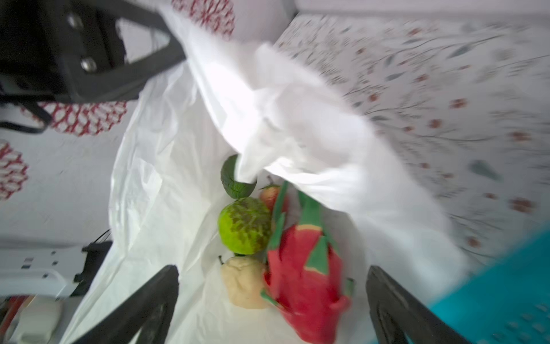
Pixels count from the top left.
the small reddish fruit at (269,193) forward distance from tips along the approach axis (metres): 0.209
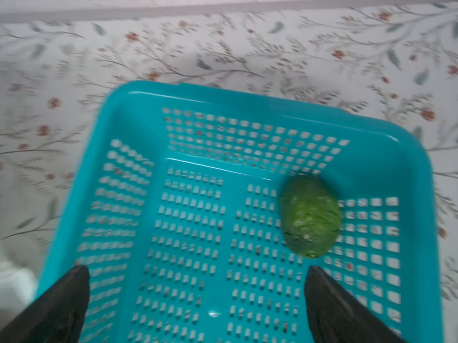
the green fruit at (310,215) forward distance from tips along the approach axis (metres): 0.101
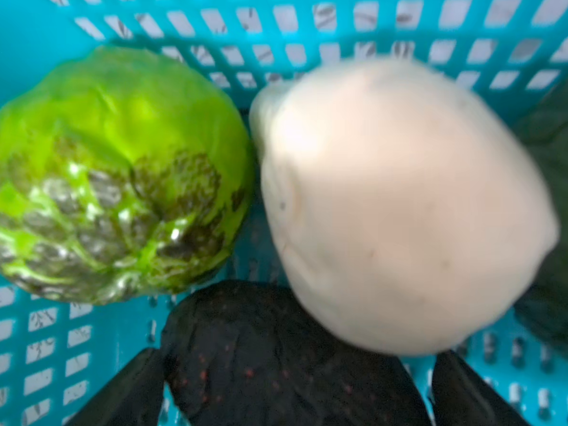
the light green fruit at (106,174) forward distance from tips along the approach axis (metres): 0.008
